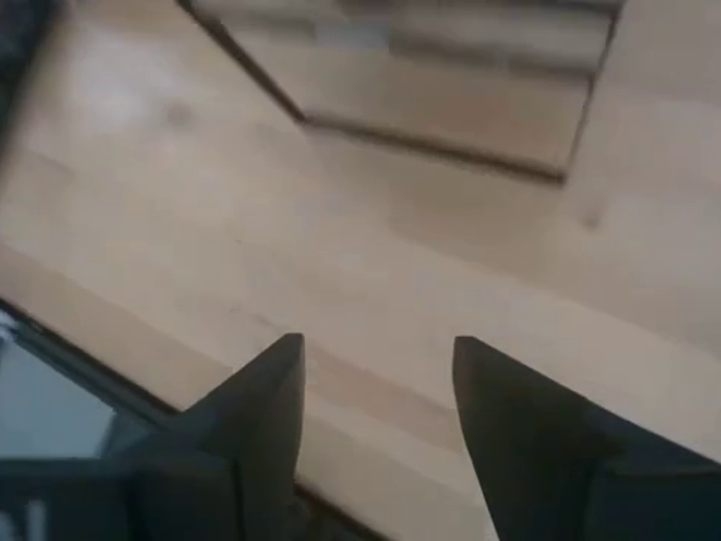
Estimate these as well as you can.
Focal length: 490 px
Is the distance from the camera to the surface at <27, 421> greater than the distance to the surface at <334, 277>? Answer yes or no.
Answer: yes
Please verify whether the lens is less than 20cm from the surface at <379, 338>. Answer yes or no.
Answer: no
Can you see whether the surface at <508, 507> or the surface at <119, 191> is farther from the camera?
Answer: the surface at <119, 191>
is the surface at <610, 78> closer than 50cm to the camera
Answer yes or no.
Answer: yes
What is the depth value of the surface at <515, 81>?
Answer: 33.9cm
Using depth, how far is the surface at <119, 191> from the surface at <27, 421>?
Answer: 22.6cm
